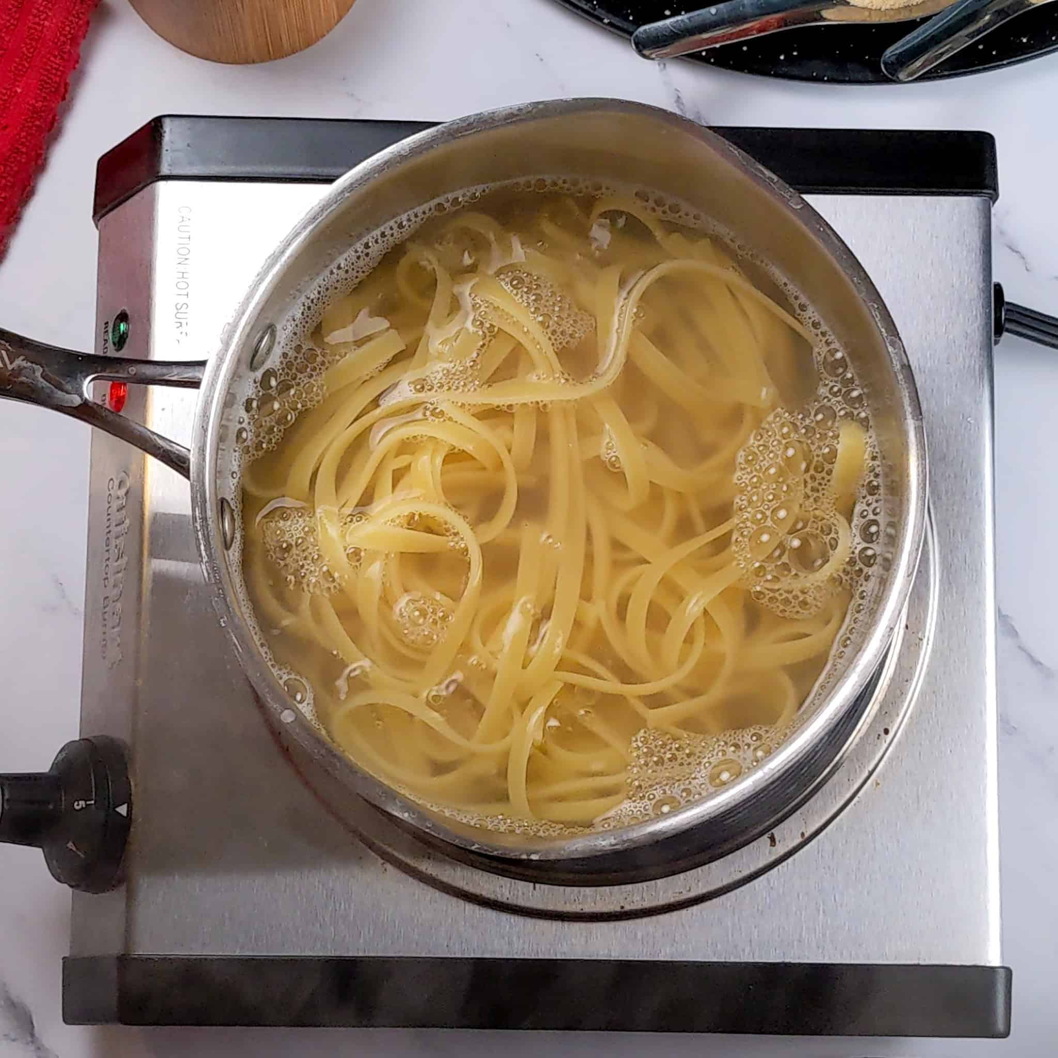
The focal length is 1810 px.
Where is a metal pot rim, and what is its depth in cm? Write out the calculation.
Pixel: (271, 686)
Edges: (250, 289), (848, 712)
Span in pixels = sqrt((848 - 250)^2 + (712 - 289)^2) = 732 px
Real span ≈ 19.1 cm
Depth = focal length * real span / span in pixels = 1810 * 19.1 / 732 = 47.2 cm
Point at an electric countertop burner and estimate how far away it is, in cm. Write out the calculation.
Pixel: (438, 917)
Edges: (89, 612), (990, 772)
Span in pixels = sqrt((990 - 89)^2 + (772 - 612)^2) = 915 px
Real span ≈ 27.1 cm
Depth = focal length * real span / span in pixels = 1810 * 27.1 / 915 = 53.6 cm
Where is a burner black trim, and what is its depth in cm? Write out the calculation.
Pixel: (545, 994)
Edges: (62, 987), (1008, 1000)
Span in pixels = sqrt((1008 - 62)^2 + (1000 - 987)^2) = 946 px
Real span ≈ 27.8 cm
Depth = focal length * real span / span in pixels = 1810 * 27.8 / 946 = 53.2 cm
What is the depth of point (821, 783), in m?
0.533
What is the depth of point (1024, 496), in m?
0.607
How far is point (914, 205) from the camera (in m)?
0.558
